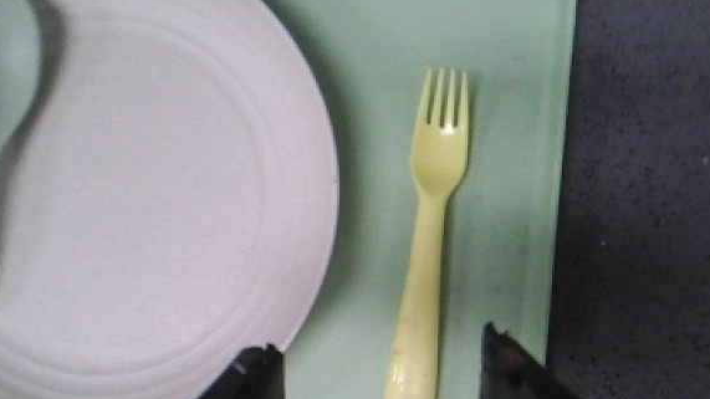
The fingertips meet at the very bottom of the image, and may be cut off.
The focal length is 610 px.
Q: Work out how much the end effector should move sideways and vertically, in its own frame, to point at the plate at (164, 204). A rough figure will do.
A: left 96 millimeters, down 20 millimeters
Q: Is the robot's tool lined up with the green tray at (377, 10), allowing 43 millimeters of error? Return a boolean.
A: false
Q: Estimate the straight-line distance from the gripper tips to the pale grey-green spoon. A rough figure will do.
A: approximately 252 millimeters
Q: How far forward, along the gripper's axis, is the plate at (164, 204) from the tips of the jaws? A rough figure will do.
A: approximately 165 millimeters
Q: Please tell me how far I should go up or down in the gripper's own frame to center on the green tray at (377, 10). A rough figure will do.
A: up 62 millimeters
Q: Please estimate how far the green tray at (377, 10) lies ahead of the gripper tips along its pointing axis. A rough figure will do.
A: approximately 199 millimeters
